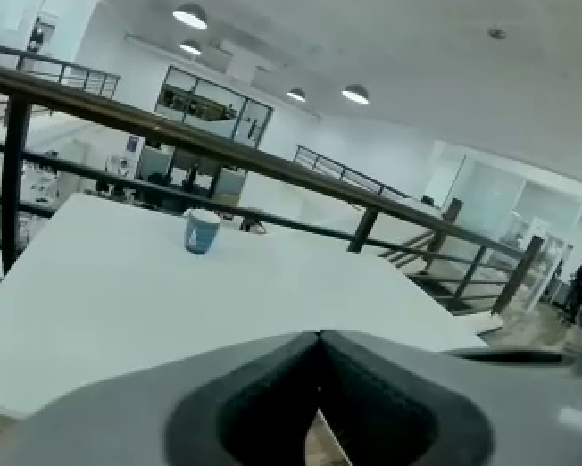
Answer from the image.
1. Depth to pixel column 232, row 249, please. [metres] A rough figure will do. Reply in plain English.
Relative to the camera, pixel column 232, row 249 sits at a depth of 0.8 m.
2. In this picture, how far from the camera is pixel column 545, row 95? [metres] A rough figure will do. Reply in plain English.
Seen from the camera, pixel column 545, row 95 lies at a depth of 2.7 m.
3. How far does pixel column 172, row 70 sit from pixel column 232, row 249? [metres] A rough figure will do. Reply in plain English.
In the real scene, pixel column 232, row 249 and pixel column 172, row 70 are separated by 6.8 m, point to point.
